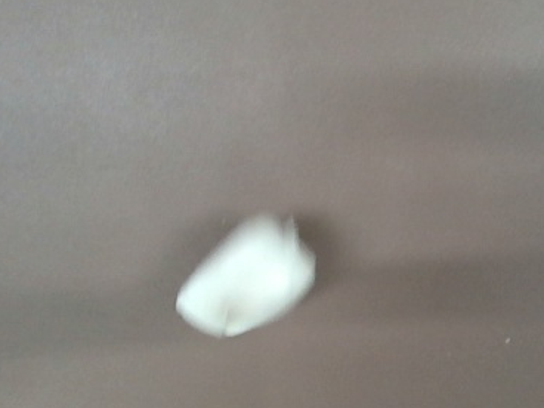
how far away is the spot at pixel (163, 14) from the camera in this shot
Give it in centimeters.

~28.2 centimeters

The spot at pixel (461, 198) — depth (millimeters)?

~284 millimeters

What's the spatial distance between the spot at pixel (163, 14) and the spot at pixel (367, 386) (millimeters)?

~216 millimeters

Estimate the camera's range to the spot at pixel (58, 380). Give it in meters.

~0.323 meters

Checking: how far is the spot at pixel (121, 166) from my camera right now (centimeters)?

~29.7 centimeters

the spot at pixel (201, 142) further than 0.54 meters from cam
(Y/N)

N

